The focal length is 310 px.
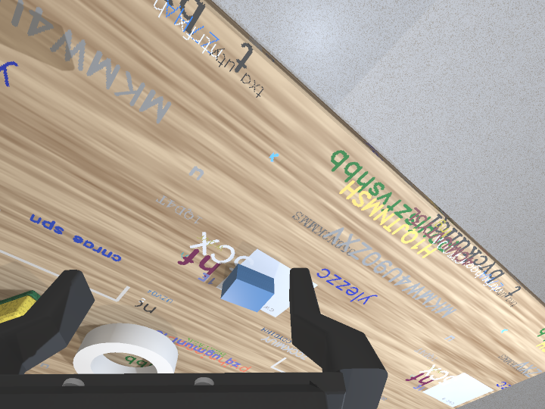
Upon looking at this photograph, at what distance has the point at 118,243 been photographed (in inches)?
11.50

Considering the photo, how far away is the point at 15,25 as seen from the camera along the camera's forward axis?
0.631ft

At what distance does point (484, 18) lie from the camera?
1.018m

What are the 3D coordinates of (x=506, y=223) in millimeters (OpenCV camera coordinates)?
(1114, 92, 1501)

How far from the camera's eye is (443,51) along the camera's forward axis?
1071mm

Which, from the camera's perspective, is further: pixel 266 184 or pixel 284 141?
pixel 266 184

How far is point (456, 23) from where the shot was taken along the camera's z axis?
102.3 cm

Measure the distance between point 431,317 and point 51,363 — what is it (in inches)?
18.72

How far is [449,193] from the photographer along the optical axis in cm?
139.7

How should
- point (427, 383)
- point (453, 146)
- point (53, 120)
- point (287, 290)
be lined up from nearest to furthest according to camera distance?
1. point (53, 120)
2. point (287, 290)
3. point (427, 383)
4. point (453, 146)

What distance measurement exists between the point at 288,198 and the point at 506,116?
1.328 metres

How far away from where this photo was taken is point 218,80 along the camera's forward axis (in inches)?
8.37

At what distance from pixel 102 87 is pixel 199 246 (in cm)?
15.2

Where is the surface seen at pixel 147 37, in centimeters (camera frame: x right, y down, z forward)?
(-7.9, -10.5, 19.7)

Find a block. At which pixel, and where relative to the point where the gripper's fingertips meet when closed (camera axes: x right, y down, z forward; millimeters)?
(247,288), offset (11, 46, 170)

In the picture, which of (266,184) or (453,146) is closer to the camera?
(266,184)

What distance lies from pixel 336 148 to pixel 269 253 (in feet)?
0.393

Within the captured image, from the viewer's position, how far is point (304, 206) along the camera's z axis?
0.893ft
